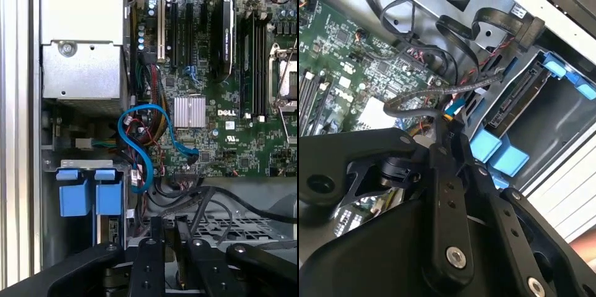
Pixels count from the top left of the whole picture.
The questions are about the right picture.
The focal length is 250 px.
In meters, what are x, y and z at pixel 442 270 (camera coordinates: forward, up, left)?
(0.061, -0.030, 0.001)

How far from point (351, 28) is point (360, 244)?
0.30m

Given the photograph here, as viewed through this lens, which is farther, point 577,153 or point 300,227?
point 577,153

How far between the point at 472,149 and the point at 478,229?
0.413ft

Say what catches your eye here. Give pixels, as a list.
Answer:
- thin dark wire [419,93]

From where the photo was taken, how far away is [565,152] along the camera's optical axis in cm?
20.1

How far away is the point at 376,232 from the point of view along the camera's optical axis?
0.07 meters

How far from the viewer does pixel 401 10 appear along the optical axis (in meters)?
0.29

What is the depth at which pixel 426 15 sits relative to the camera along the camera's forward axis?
29.1cm

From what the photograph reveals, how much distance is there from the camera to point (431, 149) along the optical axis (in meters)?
0.12

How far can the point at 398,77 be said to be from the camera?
318 millimetres

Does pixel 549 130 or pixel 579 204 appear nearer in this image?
pixel 549 130

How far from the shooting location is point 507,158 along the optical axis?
21.8 cm

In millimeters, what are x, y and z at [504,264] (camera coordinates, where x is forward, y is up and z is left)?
(76, -36, -17)

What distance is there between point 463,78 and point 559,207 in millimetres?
303

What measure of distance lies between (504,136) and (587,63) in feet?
0.29

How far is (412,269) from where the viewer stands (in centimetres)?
6.5

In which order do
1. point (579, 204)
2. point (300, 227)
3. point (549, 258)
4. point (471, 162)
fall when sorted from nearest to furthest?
point (300, 227) < point (549, 258) < point (471, 162) < point (579, 204)
